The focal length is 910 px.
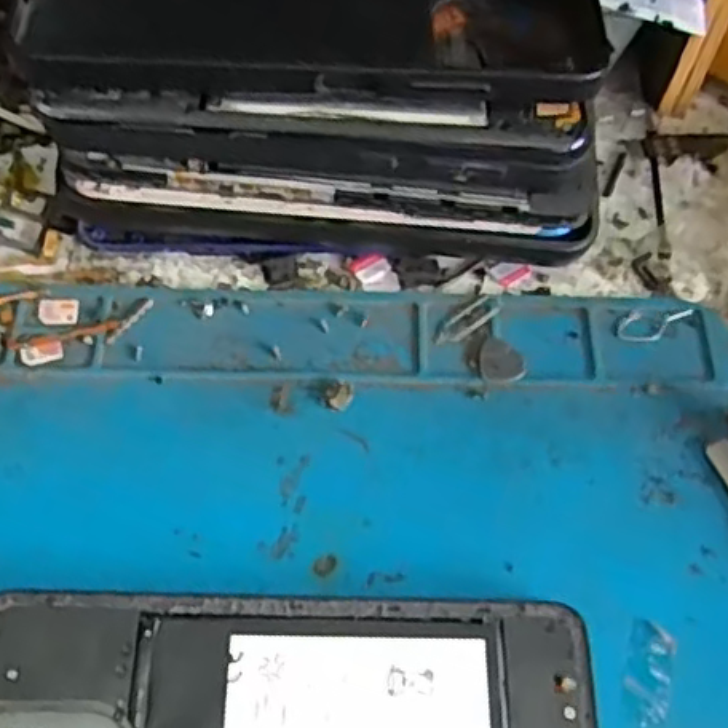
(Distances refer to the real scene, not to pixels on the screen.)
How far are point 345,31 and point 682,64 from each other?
0.134 m

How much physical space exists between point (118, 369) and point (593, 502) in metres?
0.151

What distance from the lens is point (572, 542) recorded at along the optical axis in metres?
0.261

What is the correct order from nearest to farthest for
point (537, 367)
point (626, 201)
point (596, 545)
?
1. point (596, 545)
2. point (537, 367)
3. point (626, 201)

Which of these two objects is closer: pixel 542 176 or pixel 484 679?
pixel 484 679

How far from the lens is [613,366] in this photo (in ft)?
0.950

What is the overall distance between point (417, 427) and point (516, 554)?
4.8cm

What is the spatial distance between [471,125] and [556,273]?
0.072m

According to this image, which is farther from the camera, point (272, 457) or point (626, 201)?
point (626, 201)

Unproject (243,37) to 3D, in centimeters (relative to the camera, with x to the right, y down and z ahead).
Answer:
(-3.4, -9.0, 25.4)

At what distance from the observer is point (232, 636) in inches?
9.28

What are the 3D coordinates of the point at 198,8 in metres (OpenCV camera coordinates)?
(-0.047, -0.101, 0.261)

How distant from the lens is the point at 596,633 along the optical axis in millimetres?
247

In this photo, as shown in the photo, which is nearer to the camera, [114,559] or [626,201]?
[114,559]

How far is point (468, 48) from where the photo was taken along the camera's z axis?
27.3 cm

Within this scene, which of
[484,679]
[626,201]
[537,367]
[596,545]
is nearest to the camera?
[484,679]

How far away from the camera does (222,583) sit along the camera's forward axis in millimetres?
252

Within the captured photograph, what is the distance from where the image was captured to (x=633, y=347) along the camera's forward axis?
294 mm

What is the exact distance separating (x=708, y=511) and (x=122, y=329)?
18.8cm

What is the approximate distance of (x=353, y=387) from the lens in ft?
0.924

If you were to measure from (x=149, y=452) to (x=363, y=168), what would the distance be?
105mm

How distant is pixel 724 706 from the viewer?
0.785 feet

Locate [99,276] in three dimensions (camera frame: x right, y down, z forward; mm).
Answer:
(-89, -29, 304)
